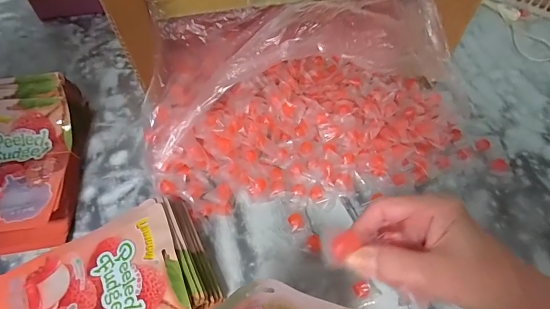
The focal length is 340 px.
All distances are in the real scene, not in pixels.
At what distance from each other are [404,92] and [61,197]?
58.3 centimetres

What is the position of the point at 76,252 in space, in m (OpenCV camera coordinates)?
(-0.253, 0.126, 0.425)

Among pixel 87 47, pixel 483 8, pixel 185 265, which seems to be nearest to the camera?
pixel 185 265

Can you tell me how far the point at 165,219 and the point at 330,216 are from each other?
236 millimetres

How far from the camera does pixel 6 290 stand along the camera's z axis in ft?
1.339

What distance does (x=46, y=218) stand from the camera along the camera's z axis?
0.451 m

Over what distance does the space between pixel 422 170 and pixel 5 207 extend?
0.607 m

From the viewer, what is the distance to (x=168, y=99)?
0.526 meters

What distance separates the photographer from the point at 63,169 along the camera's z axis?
1.639 feet

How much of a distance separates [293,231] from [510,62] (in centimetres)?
57.9

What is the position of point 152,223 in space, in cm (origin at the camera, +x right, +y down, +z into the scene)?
(-15.6, 8.9, 42.6)

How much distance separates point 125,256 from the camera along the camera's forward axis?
411 mm

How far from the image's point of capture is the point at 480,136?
0.599 meters

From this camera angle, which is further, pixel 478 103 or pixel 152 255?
pixel 478 103

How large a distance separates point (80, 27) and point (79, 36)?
29 millimetres

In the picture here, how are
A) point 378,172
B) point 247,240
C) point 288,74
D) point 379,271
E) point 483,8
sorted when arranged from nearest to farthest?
point 379,271, point 247,240, point 378,172, point 288,74, point 483,8

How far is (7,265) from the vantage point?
45.3 centimetres

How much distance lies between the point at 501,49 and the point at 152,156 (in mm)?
736

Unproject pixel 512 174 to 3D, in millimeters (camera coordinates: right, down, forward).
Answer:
(382, 33, 543)

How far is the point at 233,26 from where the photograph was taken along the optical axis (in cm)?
56.6

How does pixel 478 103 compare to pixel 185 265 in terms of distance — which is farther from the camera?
pixel 478 103

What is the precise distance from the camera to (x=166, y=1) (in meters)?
0.501

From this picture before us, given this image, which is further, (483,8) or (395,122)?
(483,8)
